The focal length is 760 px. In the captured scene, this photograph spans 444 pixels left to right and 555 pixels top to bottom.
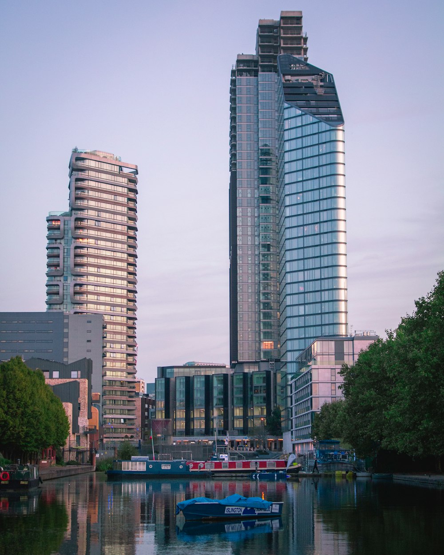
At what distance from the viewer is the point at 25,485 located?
216 ft

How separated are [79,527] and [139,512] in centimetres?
976

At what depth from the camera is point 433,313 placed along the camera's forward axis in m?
65.9

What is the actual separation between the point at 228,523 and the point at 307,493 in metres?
27.7

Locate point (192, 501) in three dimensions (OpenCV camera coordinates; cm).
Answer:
(-165, 1230, 4150)

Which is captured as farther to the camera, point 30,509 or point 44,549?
point 30,509

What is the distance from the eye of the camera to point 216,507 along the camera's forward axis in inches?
1628

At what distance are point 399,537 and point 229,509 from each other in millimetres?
11743

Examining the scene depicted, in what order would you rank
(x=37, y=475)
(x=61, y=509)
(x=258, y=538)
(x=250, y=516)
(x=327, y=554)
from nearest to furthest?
(x=327, y=554) < (x=258, y=538) < (x=250, y=516) < (x=61, y=509) < (x=37, y=475)

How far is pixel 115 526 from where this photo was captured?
38.3 m

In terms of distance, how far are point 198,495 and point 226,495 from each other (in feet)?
9.26

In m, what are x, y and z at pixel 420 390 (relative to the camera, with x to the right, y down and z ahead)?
(16.94, 9.67, 64.44)

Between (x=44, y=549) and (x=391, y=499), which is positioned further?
(x=391, y=499)

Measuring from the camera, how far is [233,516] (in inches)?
1629

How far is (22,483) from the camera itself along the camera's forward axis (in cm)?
6594

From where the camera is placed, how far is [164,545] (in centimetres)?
3084

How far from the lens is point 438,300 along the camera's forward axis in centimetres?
6400

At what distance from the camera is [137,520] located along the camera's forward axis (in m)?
41.8

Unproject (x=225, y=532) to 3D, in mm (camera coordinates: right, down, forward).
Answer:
(180, 12132, 36000)

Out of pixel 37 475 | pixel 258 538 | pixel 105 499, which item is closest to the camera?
pixel 258 538

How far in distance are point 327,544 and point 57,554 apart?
34.8 feet

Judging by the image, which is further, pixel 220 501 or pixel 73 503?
pixel 73 503

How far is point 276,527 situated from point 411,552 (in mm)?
10834
